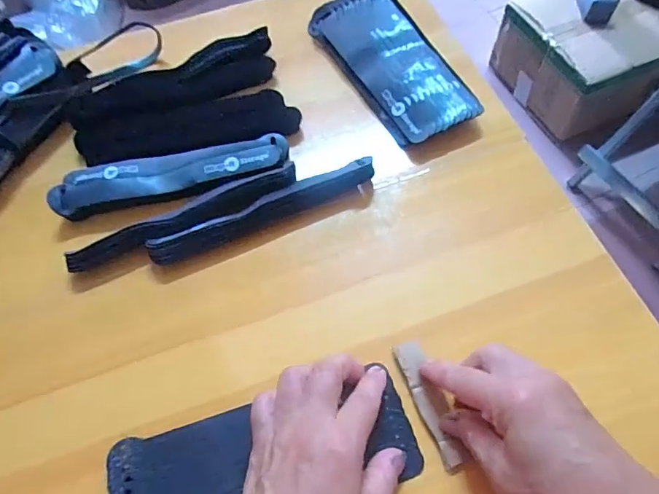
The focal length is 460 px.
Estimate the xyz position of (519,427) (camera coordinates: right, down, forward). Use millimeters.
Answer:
(104, 99, 254)

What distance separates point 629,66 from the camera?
91.0cm

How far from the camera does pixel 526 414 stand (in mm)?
253

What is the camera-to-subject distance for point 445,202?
0.413 metres

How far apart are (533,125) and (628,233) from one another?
0.333 m

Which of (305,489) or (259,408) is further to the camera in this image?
(259,408)

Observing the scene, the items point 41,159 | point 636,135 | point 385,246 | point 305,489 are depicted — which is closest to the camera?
point 305,489

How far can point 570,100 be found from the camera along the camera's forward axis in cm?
97.2

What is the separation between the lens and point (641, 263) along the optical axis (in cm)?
91.5

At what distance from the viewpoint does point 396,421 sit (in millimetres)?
318

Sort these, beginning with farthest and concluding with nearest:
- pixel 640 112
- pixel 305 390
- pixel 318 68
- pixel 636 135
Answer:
pixel 636 135
pixel 640 112
pixel 318 68
pixel 305 390

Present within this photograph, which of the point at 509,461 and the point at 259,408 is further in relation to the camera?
the point at 259,408

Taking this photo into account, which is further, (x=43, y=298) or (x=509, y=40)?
(x=509, y=40)

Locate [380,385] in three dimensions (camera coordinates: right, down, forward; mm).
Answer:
(34, 94, 315)

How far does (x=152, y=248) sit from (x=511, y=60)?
3.300 ft

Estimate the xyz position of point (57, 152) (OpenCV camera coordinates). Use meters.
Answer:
(-0.258, -0.089, 0.440)

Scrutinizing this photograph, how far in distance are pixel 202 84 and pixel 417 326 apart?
31.3 cm

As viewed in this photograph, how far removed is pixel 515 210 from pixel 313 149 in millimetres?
191

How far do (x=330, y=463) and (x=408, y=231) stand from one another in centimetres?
20.4

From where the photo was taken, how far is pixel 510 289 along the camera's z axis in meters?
0.389

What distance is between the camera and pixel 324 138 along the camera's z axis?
1.468 feet

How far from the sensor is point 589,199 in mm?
985

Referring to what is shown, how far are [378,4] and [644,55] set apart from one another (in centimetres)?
72.9
